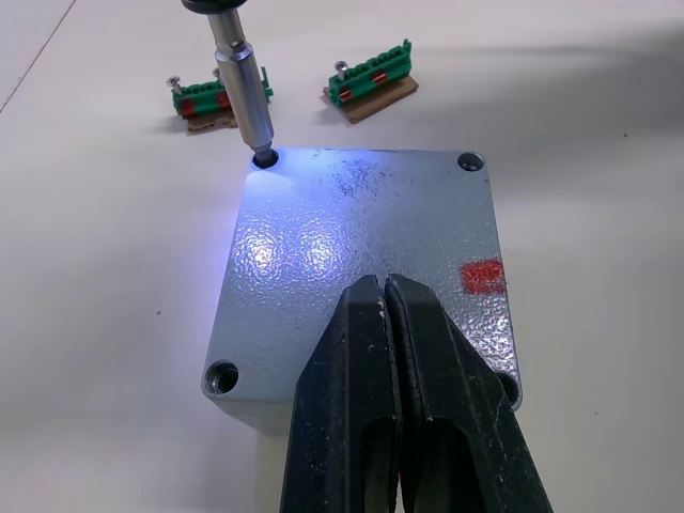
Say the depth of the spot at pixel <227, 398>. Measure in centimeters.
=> 9.4 cm
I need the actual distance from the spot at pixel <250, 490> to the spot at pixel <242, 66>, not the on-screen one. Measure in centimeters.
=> 12.6 cm
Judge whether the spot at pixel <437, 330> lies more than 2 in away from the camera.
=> yep
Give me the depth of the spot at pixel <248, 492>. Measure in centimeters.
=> 13.1 cm
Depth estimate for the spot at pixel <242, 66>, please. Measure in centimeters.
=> 11.3 cm
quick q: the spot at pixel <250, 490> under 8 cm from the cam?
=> nope
